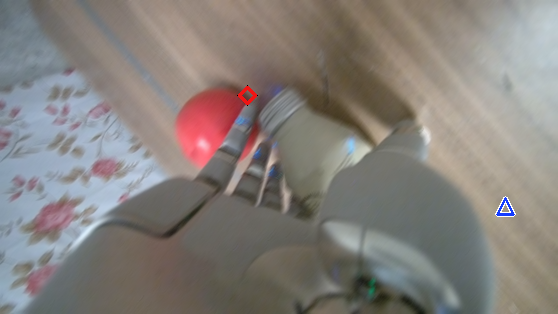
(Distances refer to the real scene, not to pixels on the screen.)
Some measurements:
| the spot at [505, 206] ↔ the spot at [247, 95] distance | 193 millimeters |
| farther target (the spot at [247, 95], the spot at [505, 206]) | The spot at [247, 95] |
